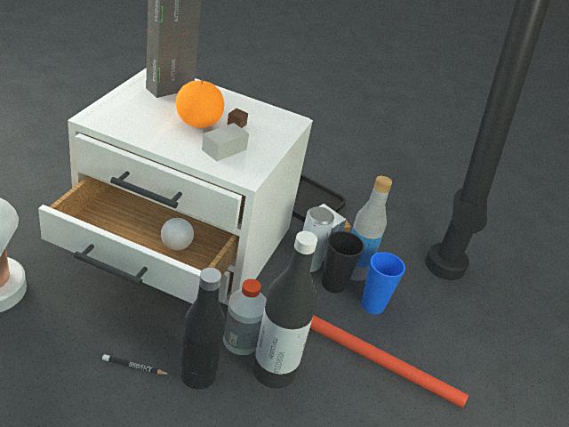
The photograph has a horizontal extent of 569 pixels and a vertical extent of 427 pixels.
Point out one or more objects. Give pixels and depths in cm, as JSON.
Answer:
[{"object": "block", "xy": [225, 141], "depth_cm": 102.3}, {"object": "cup", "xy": [381, 283], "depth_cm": 113.9}]

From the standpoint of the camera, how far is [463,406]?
1050mm

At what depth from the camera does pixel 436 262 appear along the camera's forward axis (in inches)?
51.18

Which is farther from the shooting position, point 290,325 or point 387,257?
point 387,257

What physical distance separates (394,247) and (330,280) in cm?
22.5

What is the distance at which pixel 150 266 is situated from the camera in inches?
39.38

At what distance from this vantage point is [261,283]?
1.22 m

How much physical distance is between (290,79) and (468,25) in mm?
1019

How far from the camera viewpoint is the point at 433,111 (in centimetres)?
189.4

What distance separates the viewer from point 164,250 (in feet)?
3.59

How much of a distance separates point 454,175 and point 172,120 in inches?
32.79

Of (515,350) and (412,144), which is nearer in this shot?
(515,350)

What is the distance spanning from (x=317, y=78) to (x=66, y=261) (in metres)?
1.05

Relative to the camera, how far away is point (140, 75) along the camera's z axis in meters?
1.21

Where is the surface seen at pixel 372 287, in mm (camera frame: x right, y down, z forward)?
(162, 138, 1160)

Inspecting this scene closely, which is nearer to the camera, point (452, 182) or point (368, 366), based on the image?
point (368, 366)

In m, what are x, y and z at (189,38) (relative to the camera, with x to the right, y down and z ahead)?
(-0.171, -0.315, 1.128)

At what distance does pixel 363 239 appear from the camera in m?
1.20
